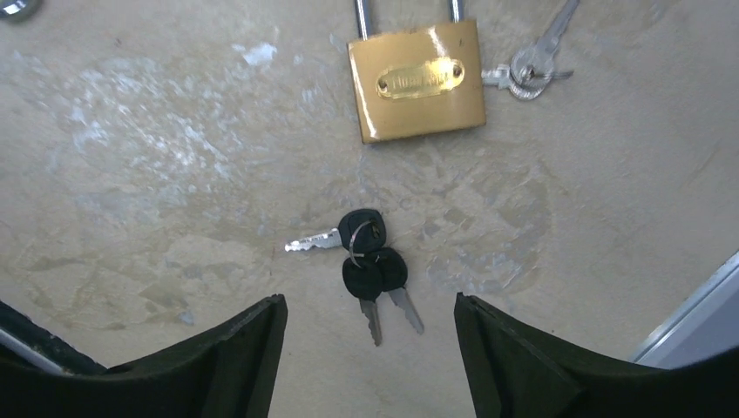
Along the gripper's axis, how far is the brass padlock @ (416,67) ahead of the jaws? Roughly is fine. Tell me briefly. The brass padlock @ (416,67) is 0.08 m ahead.
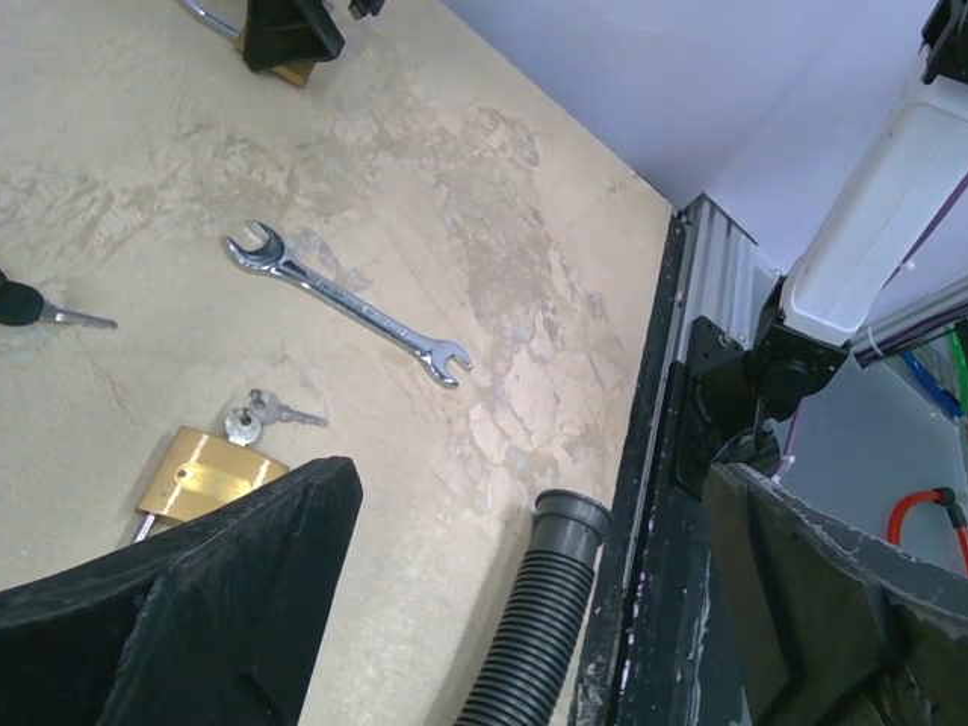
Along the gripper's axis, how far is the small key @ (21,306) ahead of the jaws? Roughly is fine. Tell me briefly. The small key @ (21,306) is 0.15 m ahead.
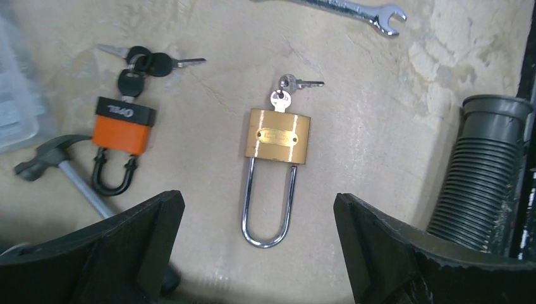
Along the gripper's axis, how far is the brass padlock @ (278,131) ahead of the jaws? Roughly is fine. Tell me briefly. The brass padlock @ (278,131) is 0.10 m ahead.
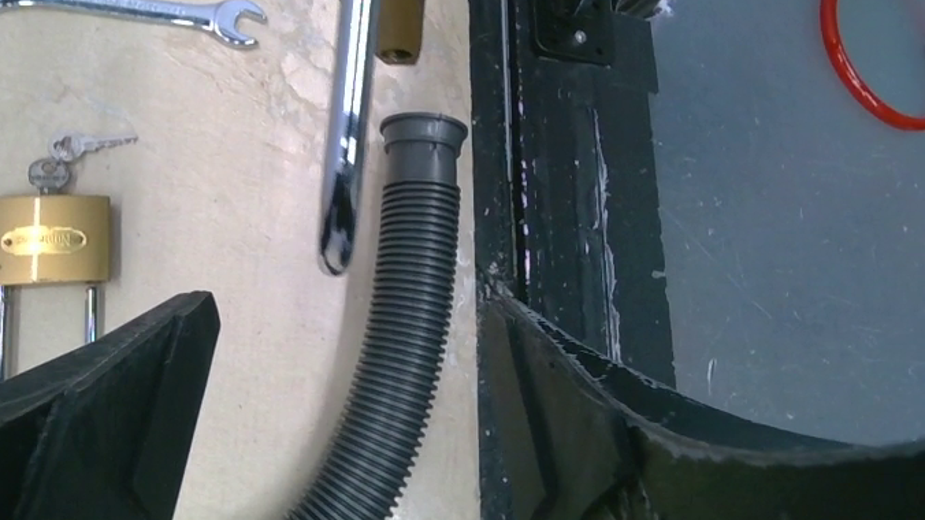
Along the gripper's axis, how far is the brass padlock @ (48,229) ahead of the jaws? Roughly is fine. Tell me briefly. The brass padlock @ (48,229) is 0.11 m ahead.
